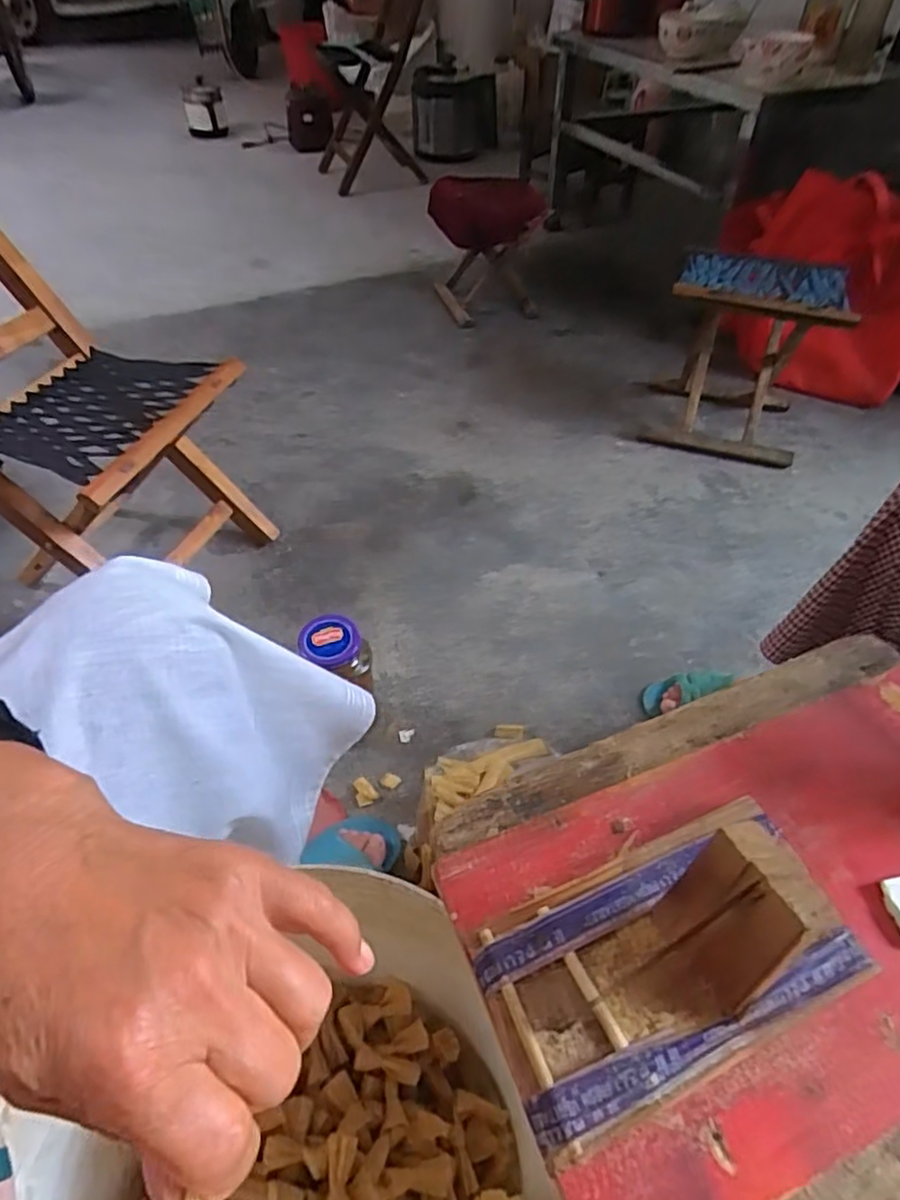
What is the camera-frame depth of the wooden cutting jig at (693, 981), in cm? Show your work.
Edge pixels: (507, 1059), (807, 870)
Real size parallel to the image plane ≈ 14.3 cm
Apparent size = sqrt((807 - 507)^2 + (1059 - 870)^2) = 355 px
Focal length ≈ 650 px
Distance from the camera = focal length * real size / apparent size = 650 * 14.3 / 355 = 26.2 cm
